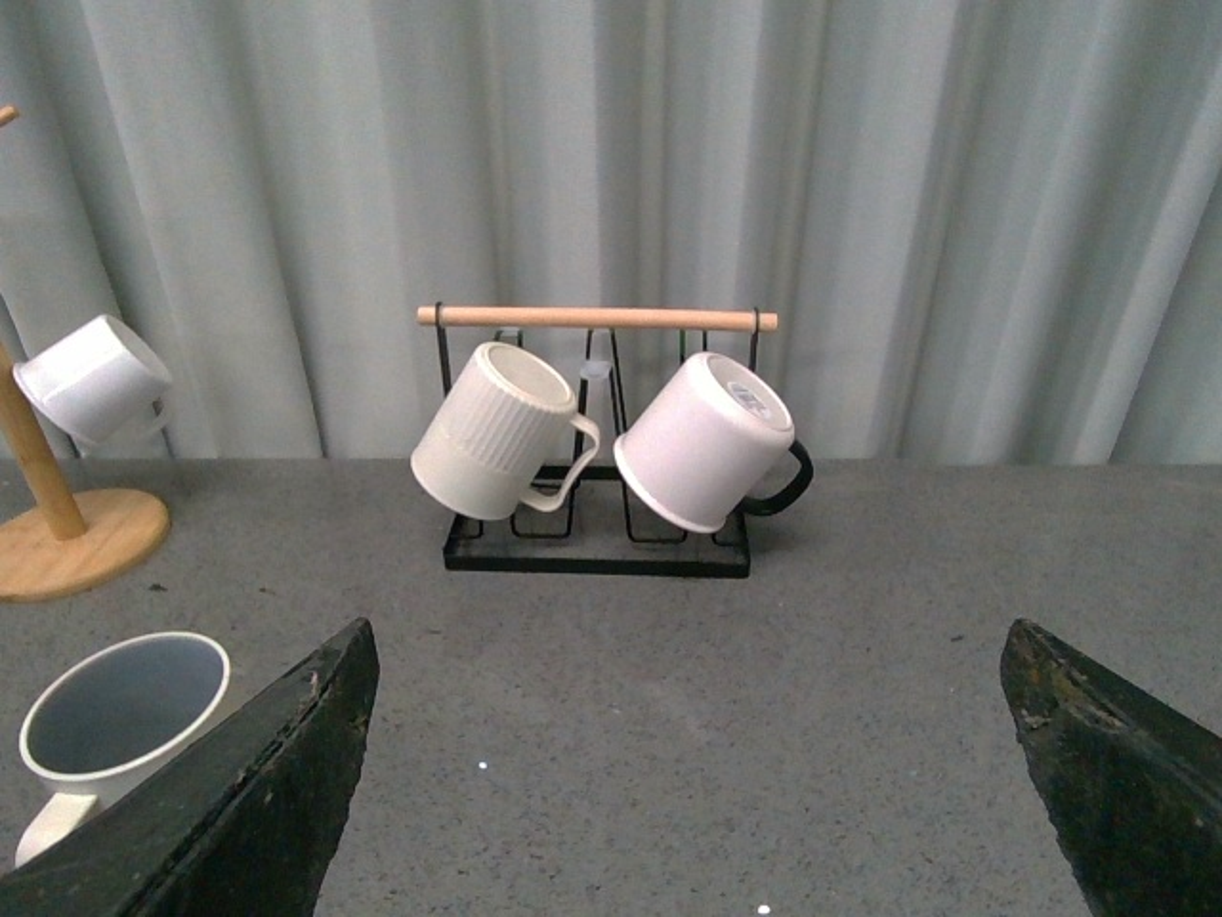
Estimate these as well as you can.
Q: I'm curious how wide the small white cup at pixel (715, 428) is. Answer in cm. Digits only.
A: 11.1
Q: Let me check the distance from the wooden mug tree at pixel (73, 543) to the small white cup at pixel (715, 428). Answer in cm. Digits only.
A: 49.3
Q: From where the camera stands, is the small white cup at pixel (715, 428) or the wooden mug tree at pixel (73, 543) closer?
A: small white cup
